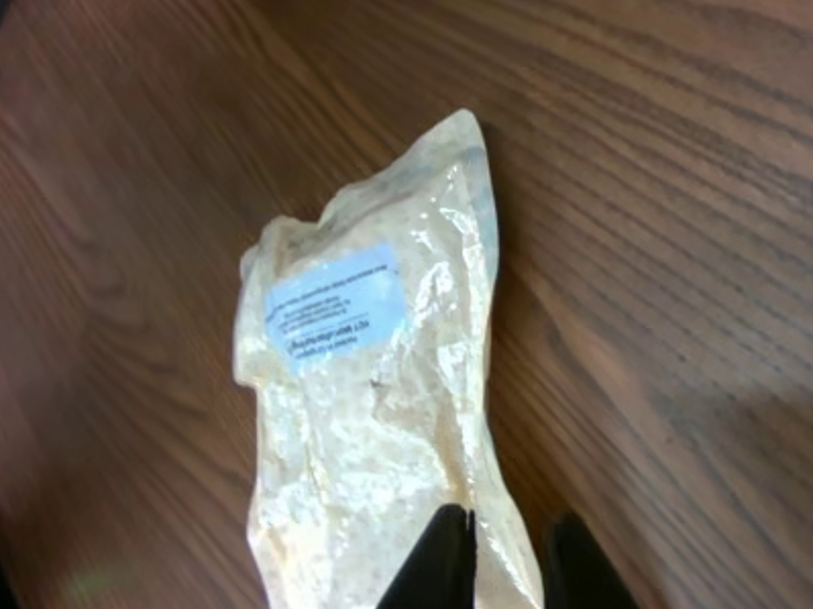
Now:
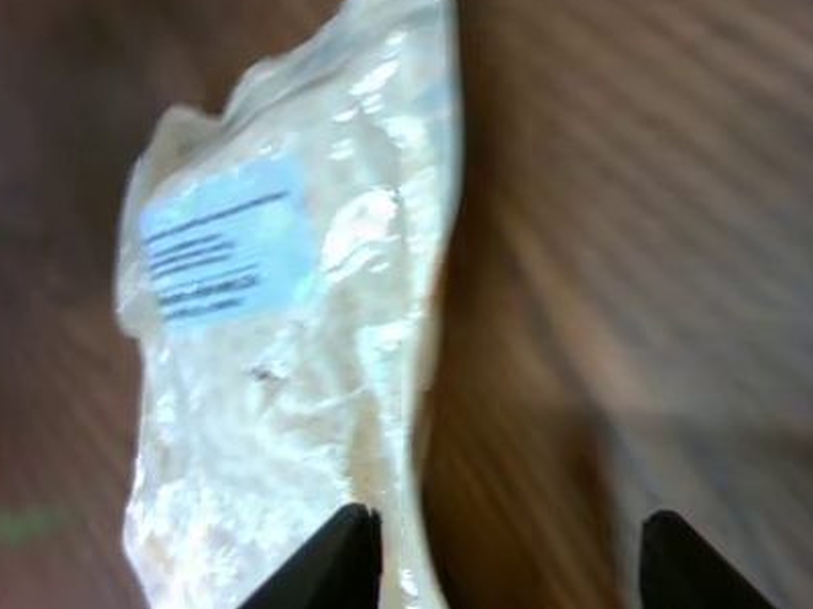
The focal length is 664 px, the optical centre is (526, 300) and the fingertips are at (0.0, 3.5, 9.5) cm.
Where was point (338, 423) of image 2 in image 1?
[428, 411]
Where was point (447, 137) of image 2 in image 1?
[488, 225]
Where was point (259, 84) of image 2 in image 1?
[350, 199]
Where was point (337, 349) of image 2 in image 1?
[425, 362]
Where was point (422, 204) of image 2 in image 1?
[476, 266]
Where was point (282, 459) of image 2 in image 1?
[388, 440]
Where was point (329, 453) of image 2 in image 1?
[423, 431]
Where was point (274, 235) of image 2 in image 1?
[379, 293]
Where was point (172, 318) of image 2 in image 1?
[301, 357]
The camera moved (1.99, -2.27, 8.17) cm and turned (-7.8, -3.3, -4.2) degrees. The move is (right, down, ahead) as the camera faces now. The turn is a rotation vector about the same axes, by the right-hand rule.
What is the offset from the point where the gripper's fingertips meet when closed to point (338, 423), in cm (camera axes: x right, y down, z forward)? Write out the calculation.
In image 1: (428, 411)
Lens distortion: small
With the camera's turn undone = (428, 411) rotated by (7.8, 3.3, 4.2) degrees = (463, 313)
Shift in x = 463 - 338 = 125 px
Pixels from centre = 463 - 526 = -63 px
Depth = (focal length × move right - pixels from centre × move ahead) / shift = (664 × 1.99 - (-63) × 8.17) / 125 = (1321.36 - (-514.71)) / 125 = 1836.07 / 125 = 14.7 cm
Right of the camera = (x - centre x) × depth / focal length = (338 - 526) × 14.7 / 664 = -4.2 cm
Down from the camera = (y - centre y) × depth / focal length = (423 - 300) × 14.7 / 664 = 2.7 cm
Offset = (right, down, depth) - fingertips = (-4.2, 2.7, 14.7) - (0.0, 3.5, 9.5) = (-4.2, -0.8, 5.2) cm
Would closing now pinch that exact spot? no
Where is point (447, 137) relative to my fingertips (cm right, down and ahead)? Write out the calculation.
In image 1: (488, 225)
Lens distortion: small
With the camera's turn undone = (488, 225) rotated by (7.8, 3.3, 4.2) degrees = (535, 130)
Shift in x = 535 - 447 = 88 px
Pixels from centre = 535 - 526 = 9 px
Depth = (focal length × move right - pixels from centre × move ahead) / shift = (664 × 1.99 - 9 × 8.17) / 88 = (1321.36 - 73.53) / 88 = 1247.83 / 88 = 14.2 cm
Right of the camera = (x - centre x) × depth / focal length = (447 - 526) × 14.2 / 664 = -1.7 cm
Down from the camera = (y - centre y) × depth / focal length = (137 - 300) × 14.2 / 664 = -3.5 cm
Offset = (right, down, depth) - fingertips = (-1.7, -3.5, 14.2) - (0.0, 3.5, 9.5) = (-1.7, -7.0, 4.7) cm
Would closing now pinch that exact spot? no
